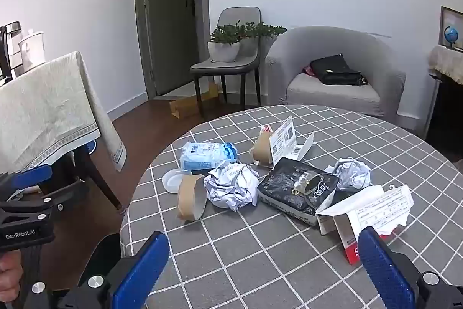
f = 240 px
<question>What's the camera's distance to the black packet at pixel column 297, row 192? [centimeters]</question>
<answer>23.4</answer>
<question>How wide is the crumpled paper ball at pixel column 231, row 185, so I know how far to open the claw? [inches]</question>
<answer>2.2</answer>
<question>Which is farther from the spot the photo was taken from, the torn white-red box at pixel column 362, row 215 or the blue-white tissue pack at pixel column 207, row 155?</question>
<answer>blue-white tissue pack</answer>
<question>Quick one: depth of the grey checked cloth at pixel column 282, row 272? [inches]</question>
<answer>7.3</answer>
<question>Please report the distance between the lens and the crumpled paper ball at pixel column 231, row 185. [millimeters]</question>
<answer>237</answer>
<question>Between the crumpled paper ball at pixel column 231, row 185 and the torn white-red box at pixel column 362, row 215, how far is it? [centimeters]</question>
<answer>13.0</answer>
